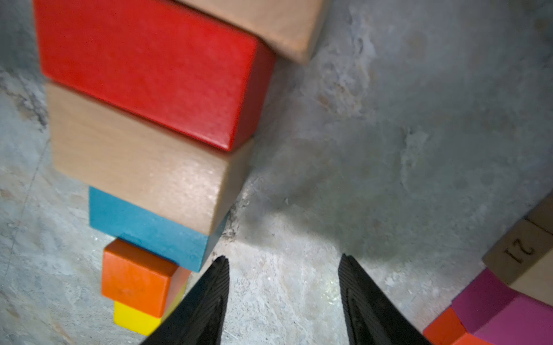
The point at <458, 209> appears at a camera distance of 3.5 inches.
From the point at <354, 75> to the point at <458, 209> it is 2.9 inches.
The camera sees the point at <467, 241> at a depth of 3.7 inches.
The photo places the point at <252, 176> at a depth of 3.7 inches.
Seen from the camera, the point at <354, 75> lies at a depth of 3.0 inches.
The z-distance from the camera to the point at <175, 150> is 2.4 inches.
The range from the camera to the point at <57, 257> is 4.8 inches.
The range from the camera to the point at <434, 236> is 3.7 inches.
